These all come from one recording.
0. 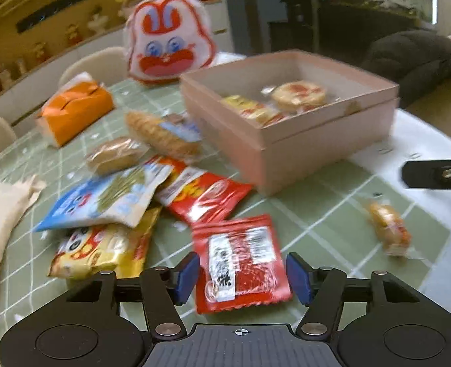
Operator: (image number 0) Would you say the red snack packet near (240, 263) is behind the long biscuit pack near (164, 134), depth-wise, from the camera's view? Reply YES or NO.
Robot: NO.
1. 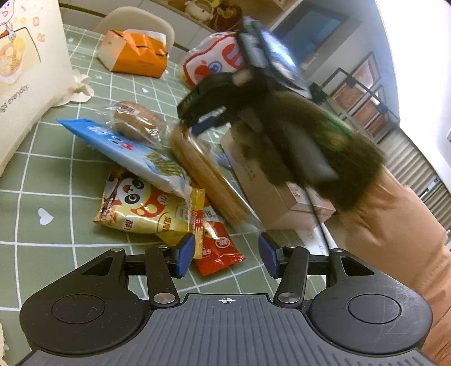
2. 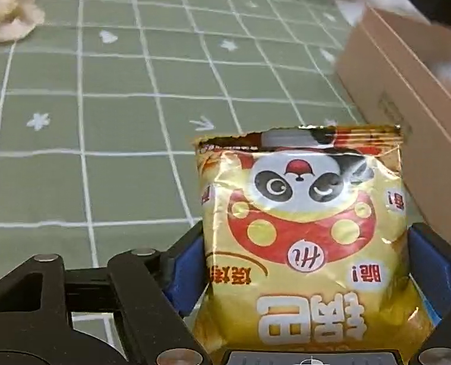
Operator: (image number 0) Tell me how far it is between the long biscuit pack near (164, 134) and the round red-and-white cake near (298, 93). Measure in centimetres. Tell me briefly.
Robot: approx 19.4 cm
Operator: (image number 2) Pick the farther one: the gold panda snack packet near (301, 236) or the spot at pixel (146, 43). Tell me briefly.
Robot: The spot at pixel (146, 43), I'd say.
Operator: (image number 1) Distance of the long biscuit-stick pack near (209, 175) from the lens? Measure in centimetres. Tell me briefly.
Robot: Close to 24.4 cm.
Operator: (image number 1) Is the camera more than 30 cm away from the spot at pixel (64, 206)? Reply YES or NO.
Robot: NO.
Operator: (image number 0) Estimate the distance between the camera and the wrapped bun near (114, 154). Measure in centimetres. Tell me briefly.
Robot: Somewhere near 23.7 cm.
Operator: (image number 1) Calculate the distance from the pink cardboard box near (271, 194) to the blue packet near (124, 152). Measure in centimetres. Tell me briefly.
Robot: Close to 21.0 cm.
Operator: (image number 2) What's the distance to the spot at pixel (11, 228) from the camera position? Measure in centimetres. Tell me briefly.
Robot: Somewhere near 18.8 cm.
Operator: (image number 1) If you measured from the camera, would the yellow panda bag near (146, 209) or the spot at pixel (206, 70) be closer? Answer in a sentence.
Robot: The yellow panda bag near (146, 209) is closer to the camera.
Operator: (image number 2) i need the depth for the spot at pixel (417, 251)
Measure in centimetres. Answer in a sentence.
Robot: It's 11.4 cm away.
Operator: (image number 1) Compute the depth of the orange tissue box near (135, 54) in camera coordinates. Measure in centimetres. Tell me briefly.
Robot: About 33.7 cm from the camera.
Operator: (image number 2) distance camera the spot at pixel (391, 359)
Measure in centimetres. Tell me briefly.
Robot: Roughly 6.1 cm from the viewpoint.
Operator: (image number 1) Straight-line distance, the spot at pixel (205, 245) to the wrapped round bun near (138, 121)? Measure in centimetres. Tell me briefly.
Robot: About 15.5 cm.
